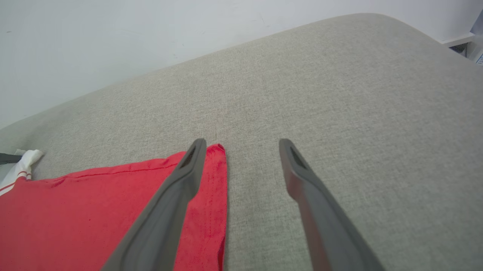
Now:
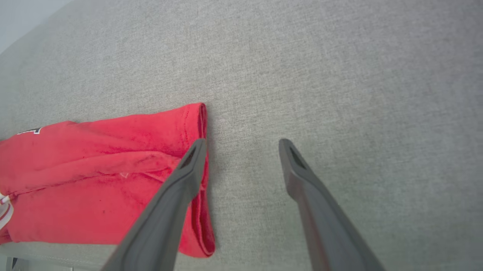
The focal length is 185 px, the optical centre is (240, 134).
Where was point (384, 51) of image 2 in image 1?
[428, 199]
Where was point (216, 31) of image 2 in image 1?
[236, 158]
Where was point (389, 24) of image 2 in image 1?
[422, 167]
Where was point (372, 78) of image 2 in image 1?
[424, 232]
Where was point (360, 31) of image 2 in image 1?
[395, 173]
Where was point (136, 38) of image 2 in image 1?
[145, 153]
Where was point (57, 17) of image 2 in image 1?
[64, 111]
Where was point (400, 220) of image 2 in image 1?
out of view
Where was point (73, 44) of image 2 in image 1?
[73, 146]
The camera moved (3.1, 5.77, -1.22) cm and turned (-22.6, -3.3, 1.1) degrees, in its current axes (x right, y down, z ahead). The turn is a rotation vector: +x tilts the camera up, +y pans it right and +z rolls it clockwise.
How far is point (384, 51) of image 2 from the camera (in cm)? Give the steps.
Same point in image 1: (428, 199)
Lens distortion: too large to triangulate
Estimated depth ≈ 13.8 cm
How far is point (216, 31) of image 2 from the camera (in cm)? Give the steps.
Same point in image 1: (236, 158)
Lens distortion: small
Without the rotation = (236, 158) rotated by (22.6, 3.3, -1.1) degrees = (247, 84)
Parallax in y = 84 − 31 = 53 px
Pixels from centre = 84 − 134 = -50 px
Depth = (focal length × move down − pixels from centre × move ahead) / parallax = (185 × 5.77 − (-50) × (-1.22)) / 53 = (1067.45 − 61) / 53 = 1006.45 / 53 = 19.0 cm
